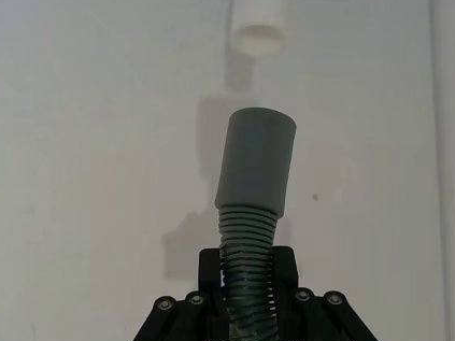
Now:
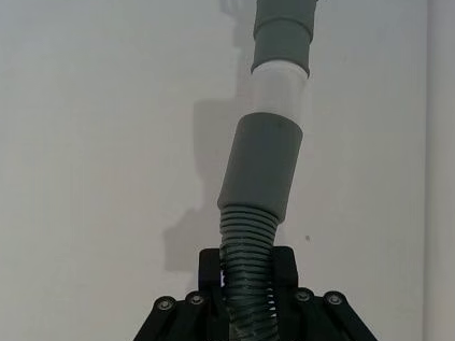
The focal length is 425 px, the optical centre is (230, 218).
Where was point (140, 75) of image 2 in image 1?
[120, 29]
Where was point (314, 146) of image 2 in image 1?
[314, 92]
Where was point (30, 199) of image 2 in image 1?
[15, 167]
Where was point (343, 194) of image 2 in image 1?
[349, 140]
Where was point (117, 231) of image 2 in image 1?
[111, 195]
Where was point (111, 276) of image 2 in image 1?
[108, 243]
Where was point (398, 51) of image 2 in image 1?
out of view
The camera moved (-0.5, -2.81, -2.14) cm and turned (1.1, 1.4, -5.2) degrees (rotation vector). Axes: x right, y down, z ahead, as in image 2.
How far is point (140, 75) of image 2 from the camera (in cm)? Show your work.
Match in image 1: (120, 29)
Lens distortion: small
With the camera's turn undone = (120, 29) rotated by (-1.1, -1.4, 5.2) degrees = (127, 28)
Disparity in y = 28 - 75 = -47 px
Pixels from centre = 28 - 218 = -190 px
Depth = (focal length * move down - pixels from centre * move ahead) / disparity = (425 * (-2.81) - (-190) * (-2.14)) / (-47) = (-1194.25 - 406.6) / (-47) = -1600.85 / (-47) = 34.1 cm
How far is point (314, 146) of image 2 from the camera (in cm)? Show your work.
Match in image 1: (314, 92)
Lens distortion: small
With the camera's turn undone = (314, 92) rotated by (-1.1, -1.4, 5.2) degrees = (313, 109)
Disparity in y = 109 - 146 = -37 px
Pixels from centre = 109 - 218 = -109 px
Depth = (focal length * move down - pixels from centre * move ahead) / disparity = (425 * (-2.81) - (-109) * (-2.14)) / (-37) = (-1194.25 - 233.26) / (-37) = -1427.51 / (-37) = 38.6 cm
